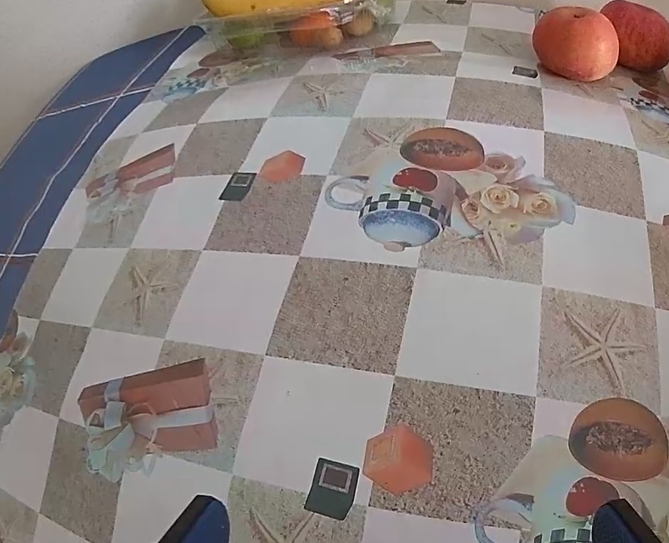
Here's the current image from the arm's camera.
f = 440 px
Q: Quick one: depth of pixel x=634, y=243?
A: 21.2 centimeters
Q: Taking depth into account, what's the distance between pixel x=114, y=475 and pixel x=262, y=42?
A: 40.9 centimeters
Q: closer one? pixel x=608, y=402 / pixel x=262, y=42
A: pixel x=608, y=402
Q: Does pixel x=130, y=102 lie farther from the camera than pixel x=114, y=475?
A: yep
